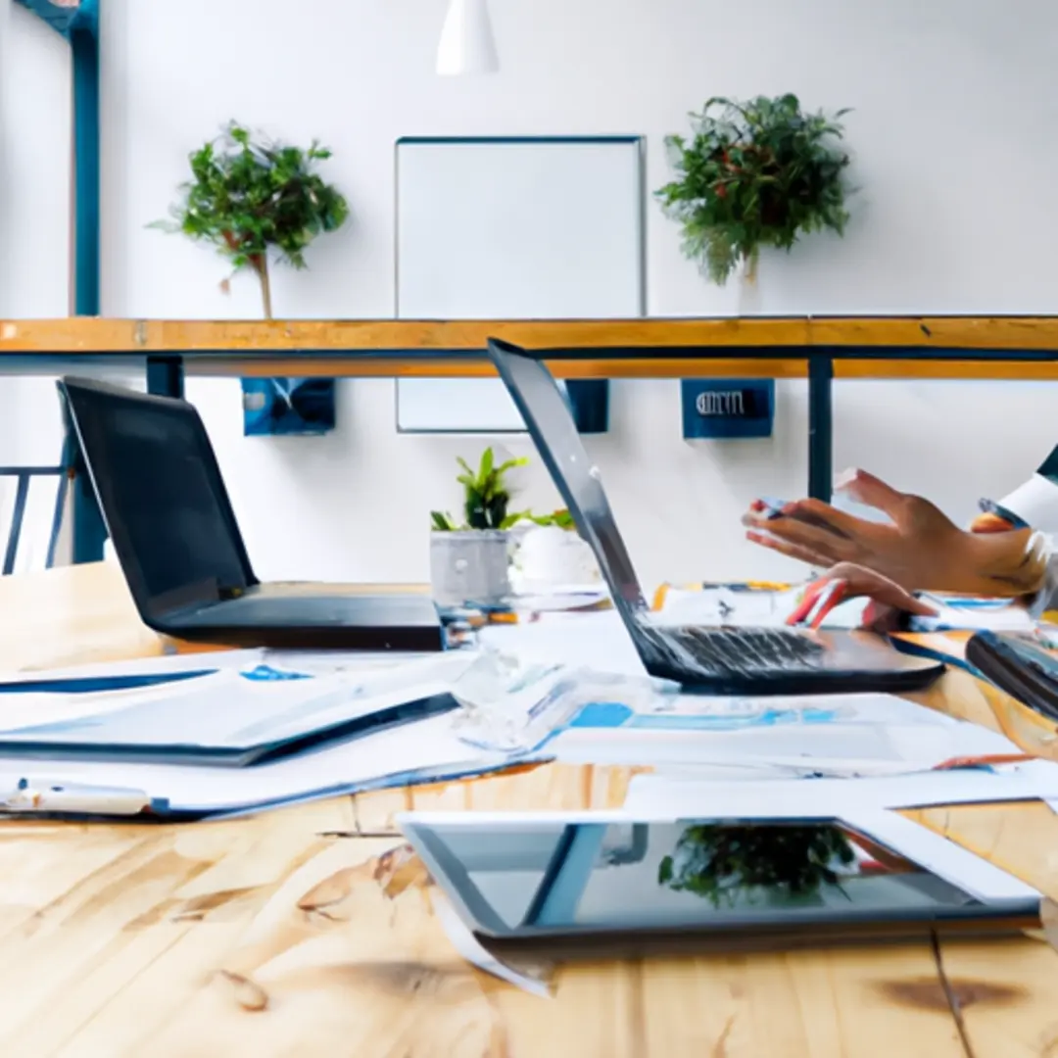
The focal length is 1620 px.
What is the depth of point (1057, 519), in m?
1.470
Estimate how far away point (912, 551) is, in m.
1.358
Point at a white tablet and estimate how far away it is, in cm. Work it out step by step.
Pixel: (700, 882)
Edges: (420, 855), (1039, 897)
Apparent span = √((1039 - 420)² + (897 - 855)²) = 620 px
True span ≈ 24.6 cm
Distance from the camera = focal length · true span / apparent span = 1620 · 24.6 / 620 = 64.3 cm
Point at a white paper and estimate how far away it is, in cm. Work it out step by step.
Pixel: (782, 736)
Edges: (547, 745), (1010, 742)
Apparent span = √((1010 - 547)² + (745 - 742)²) = 463 px
True span ≈ 23.7 cm
Distance from the camera = focal length · true span / apparent span = 1620 · 23.7 / 463 = 82.9 cm
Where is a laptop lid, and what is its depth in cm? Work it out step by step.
Pixel: (569, 465)
Edges: (498, 339), (637, 609)
Apparent span = √((637 - 498)² + (609 - 339)²) = 304 px
True span ≈ 20.0 cm
Distance from the camera = focal length · true span / apparent span = 1620 · 20.0 / 304 = 106.6 cm
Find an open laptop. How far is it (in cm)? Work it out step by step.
Pixel: (692, 644)
Edges: (489, 355), (895, 691)
Apparent span = √((895 - 489)² + (691 - 355)²) = 527 px
True span ≈ 34.0 cm
Distance from the camera = focal length · true span / apparent span = 1620 · 34.0 / 527 = 104.5 cm
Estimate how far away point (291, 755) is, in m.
0.795
